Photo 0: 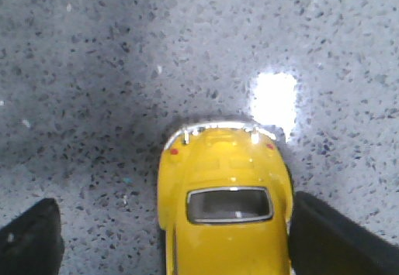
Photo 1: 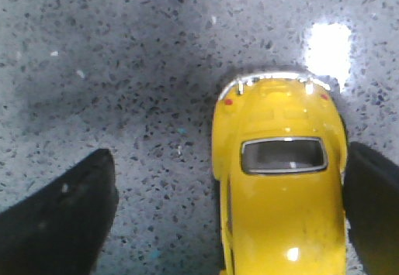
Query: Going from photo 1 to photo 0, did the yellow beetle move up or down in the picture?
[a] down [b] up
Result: a
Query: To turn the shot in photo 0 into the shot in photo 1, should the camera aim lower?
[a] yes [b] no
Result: a
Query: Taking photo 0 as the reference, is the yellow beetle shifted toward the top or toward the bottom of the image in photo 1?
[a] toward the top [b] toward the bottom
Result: a
